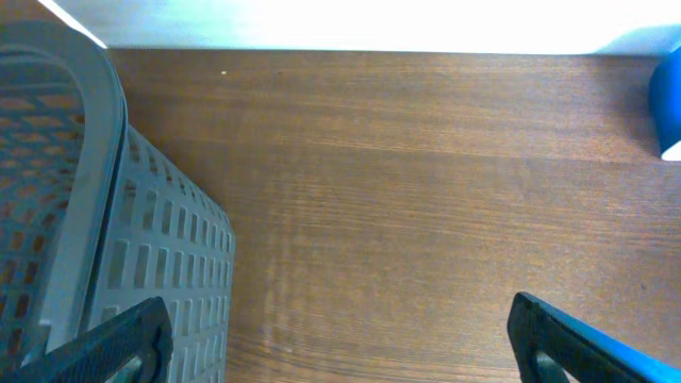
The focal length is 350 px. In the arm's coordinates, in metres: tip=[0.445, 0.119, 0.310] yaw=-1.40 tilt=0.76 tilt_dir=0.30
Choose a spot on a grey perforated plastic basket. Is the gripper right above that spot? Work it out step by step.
Grey perforated plastic basket: pixel (117, 234)
Where the gripper would land: (372, 302)
Offset right in the image ≈ -0.134 m
Offset up in the image ≈ 0.035 m
Image right, in the arm's axes = (cos(yaw), sin(yaw)) = (cos(-1.40), sin(-1.40)) = (0.170, -0.985)
Image up, in the arm's axes = (-sin(yaw), cos(yaw)) = (0.985, 0.170)
Move = offset right × image right + offset up × image up = -0.134 × (0.170, -0.985) + 0.035 × (0.985, 0.170) = (0.012, 0.138) m
New position = tip + move = (0.445, 0.119) + (0.012, 0.138) = (0.457, 0.257) m
Distance to move = √(0.012² + 0.138²) = 0.139 m
Lined up (within 0.02 m)? 0.139 ≥ 0.02, so no
